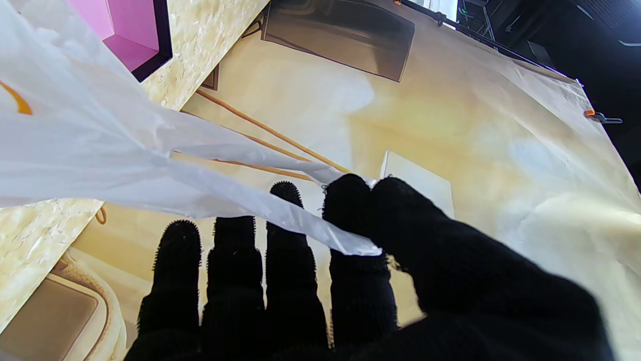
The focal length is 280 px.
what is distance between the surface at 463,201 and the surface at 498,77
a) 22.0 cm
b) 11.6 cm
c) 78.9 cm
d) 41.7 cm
d
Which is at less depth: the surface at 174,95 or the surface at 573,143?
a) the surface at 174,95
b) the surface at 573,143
a
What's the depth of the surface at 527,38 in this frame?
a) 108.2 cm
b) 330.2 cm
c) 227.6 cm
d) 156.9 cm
c
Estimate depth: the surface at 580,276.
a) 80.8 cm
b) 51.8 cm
b
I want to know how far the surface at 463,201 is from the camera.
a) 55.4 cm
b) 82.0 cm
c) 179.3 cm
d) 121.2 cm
a
